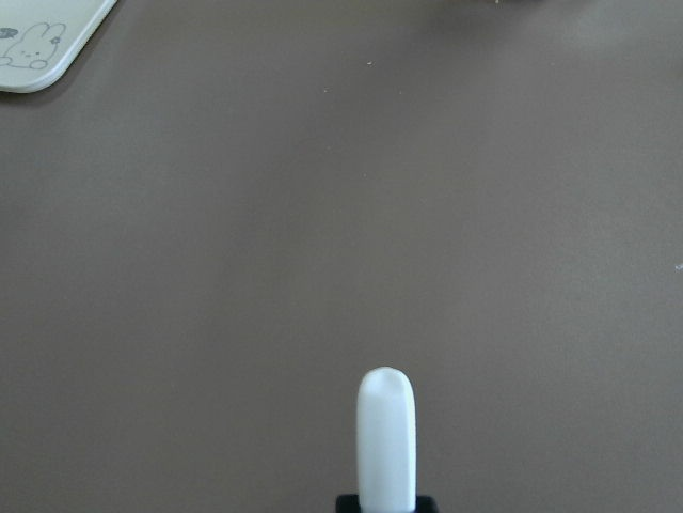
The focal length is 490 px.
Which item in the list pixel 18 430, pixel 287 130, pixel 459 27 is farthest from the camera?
pixel 459 27

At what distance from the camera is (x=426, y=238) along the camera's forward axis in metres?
0.313

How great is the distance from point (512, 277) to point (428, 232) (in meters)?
0.058

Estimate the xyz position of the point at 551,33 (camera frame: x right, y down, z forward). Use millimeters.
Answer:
(165, -175, 389)

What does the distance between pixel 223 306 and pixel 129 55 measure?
277 mm

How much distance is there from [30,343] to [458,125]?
32.1cm

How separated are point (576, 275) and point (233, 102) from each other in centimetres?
28.3

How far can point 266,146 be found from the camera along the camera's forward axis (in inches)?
14.47

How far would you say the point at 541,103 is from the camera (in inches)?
14.01

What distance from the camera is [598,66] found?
1.201ft

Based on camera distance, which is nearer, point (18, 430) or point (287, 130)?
point (18, 430)

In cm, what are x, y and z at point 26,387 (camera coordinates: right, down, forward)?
(-19.1, 8.0, 29.7)

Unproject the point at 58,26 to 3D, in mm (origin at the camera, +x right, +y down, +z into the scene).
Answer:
(-275, -221, 475)

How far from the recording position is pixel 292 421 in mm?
268

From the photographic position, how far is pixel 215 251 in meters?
0.328

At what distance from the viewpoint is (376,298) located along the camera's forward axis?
297 mm

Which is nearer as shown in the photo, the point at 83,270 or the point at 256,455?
the point at 256,455

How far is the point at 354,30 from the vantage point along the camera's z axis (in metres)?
0.420

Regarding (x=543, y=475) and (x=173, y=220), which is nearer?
(x=543, y=475)

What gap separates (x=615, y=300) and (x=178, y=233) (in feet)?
0.907

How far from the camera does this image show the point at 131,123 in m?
0.399

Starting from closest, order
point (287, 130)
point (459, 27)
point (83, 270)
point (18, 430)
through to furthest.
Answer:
point (18, 430) → point (83, 270) → point (287, 130) → point (459, 27)

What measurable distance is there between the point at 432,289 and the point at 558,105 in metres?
0.172
